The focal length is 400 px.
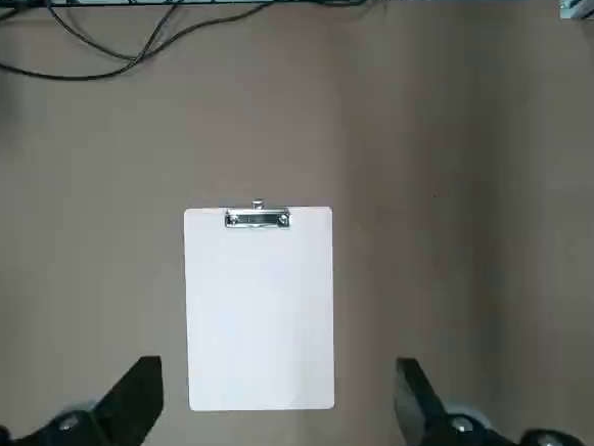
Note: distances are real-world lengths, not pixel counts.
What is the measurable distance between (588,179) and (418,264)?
0.955ft

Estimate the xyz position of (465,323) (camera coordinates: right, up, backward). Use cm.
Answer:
(25.8, -15.4, -59.7)

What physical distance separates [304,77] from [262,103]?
0.075 metres

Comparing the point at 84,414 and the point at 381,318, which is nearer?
the point at 84,414

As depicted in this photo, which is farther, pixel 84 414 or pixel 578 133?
pixel 578 133

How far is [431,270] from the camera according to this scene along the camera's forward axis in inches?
23.56

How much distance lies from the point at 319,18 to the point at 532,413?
0.686 m

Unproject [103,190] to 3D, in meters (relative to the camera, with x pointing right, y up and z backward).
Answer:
(-0.292, 0.048, -0.603)

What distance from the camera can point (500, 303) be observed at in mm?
596

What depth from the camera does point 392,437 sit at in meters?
0.596

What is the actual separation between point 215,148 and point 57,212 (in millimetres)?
258

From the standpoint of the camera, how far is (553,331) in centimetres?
59.4

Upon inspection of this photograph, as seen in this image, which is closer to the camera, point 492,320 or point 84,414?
point 84,414

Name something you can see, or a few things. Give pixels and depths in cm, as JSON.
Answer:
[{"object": "paper", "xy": [259, 306], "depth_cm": 60.0}]

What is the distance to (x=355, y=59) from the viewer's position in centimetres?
60.3

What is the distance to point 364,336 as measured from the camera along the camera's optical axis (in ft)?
1.963

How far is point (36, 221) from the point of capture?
603 mm

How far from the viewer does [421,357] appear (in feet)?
1.959
